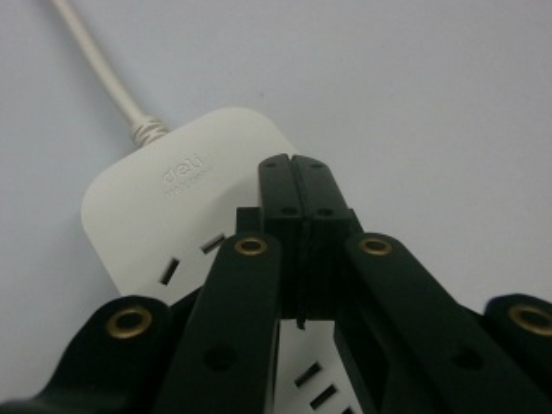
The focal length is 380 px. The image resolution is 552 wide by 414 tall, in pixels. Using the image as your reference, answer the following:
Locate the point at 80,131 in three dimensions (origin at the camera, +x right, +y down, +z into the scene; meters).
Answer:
(-0.082, -0.031, 0.153)

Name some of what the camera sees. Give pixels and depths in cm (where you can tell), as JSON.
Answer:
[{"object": "cable", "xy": [100, 69]}, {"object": "strip", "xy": [157, 202], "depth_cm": 11.0}]

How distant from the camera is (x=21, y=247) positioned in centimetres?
13.2

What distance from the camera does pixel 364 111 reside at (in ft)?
0.554

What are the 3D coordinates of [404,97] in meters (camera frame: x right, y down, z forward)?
(0.059, -0.050, 0.174)

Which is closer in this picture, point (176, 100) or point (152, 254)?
point (152, 254)

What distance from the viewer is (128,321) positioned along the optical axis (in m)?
0.061

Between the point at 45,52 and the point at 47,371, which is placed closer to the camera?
the point at 47,371

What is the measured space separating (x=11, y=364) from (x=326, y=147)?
13.8 cm

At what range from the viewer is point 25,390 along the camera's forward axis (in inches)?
4.48

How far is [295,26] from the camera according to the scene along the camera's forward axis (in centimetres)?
18.8

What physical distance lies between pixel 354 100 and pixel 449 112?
4.4 centimetres

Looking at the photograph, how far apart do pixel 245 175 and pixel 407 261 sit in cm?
6.0

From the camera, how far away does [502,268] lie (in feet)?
0.470

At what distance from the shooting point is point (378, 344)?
63 mm

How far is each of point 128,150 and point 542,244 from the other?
0.169 metres

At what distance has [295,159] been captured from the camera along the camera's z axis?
10.8 centimetres

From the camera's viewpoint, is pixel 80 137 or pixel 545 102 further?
pixel 545 102
